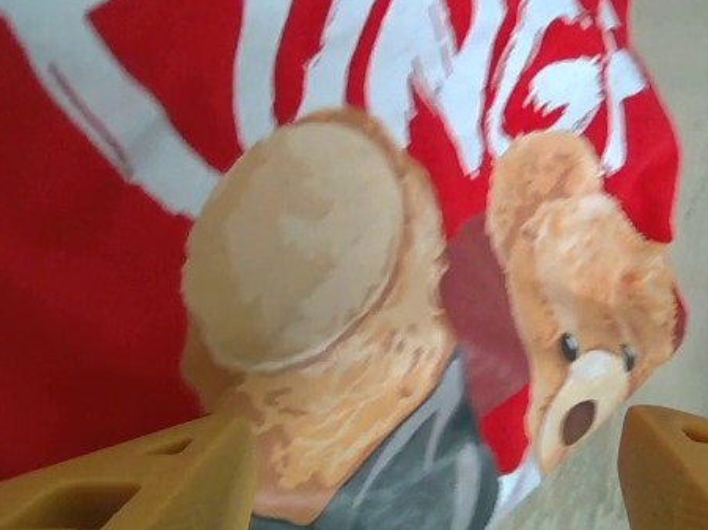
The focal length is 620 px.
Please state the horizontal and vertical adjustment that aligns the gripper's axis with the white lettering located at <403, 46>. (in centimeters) It's 0.6 cm to the left and 4.7 cm up in the gripper's frame.
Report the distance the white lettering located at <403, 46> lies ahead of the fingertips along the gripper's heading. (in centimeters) Still 5.9 cm.
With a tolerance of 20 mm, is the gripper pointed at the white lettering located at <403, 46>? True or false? False
